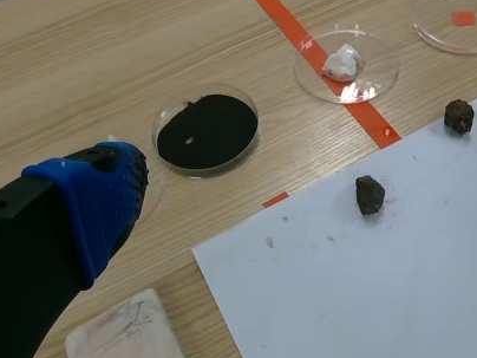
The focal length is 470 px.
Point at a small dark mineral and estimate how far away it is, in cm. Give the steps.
Location: (368, 191)
Edge pixels: (369, 175), (372, 212)
Span in the image = sqrt((372 - 369)^2 + (212 - 175)^2) = 37 px
True span ≈ 2.7 cm
Depth = focal length * true span / span in the image = 470 * 2.7 / 37 = 34.3 cm
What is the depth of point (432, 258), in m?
0.32
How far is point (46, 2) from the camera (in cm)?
50.2
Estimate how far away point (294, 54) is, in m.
0.43
